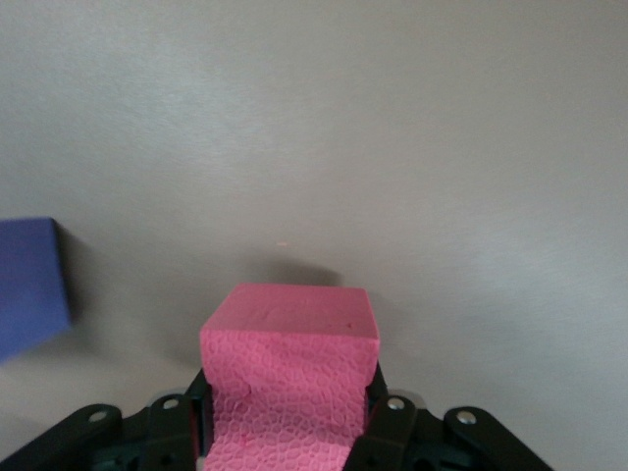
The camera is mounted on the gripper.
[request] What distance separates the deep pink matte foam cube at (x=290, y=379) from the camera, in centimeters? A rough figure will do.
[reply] Looks like 12 centimeters.
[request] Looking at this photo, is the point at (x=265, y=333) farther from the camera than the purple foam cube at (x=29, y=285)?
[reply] no
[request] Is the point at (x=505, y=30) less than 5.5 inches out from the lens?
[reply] no
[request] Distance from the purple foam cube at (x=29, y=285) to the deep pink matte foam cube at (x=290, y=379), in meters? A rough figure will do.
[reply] My estimate is 0.14 meters.
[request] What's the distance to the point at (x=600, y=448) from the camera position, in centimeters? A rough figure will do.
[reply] I'd say 21 centimeters.
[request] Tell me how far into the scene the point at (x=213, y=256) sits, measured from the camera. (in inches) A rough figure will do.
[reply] That's 8 inches.
